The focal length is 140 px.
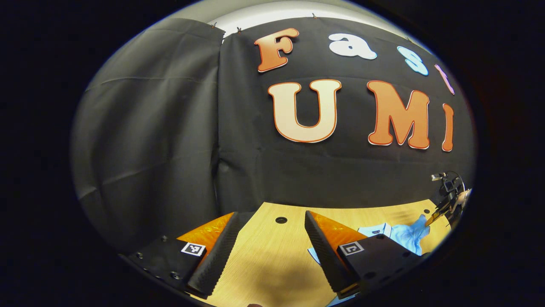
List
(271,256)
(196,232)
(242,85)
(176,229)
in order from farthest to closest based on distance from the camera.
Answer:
1. (242,85)
2. (176,229)
3. (271,256)
4. (196,232)

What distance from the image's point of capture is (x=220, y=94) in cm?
60.6

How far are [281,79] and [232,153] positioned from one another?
1.597 feet

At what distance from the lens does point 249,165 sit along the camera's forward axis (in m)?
0.700

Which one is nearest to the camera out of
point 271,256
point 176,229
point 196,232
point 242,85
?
point 196,232

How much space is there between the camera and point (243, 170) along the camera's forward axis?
69.9cm

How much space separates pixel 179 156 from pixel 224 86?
46.4 cm

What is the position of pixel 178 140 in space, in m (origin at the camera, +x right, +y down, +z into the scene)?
(-0.412, -0.081, 0.479)

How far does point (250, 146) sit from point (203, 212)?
1.519 ft

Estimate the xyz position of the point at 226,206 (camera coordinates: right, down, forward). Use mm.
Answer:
(-275, 322, 701)

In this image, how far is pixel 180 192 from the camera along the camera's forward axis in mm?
488

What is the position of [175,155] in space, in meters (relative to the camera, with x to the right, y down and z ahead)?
(-0.422, -0.008, 0.471)

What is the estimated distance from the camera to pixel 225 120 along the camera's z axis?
25.19 inches

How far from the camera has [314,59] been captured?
0.455 meters

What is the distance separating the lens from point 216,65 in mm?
557

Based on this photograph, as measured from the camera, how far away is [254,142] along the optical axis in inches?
27.38

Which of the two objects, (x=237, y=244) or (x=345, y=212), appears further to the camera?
(x=345, y=212)

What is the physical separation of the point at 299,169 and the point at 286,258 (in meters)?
0.450

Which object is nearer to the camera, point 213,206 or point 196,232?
point 196,232

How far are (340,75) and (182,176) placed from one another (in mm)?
852

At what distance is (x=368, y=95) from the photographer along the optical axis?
406 millimetres

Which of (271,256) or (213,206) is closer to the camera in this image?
(271,256)

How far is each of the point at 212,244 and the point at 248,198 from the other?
0.697 metres
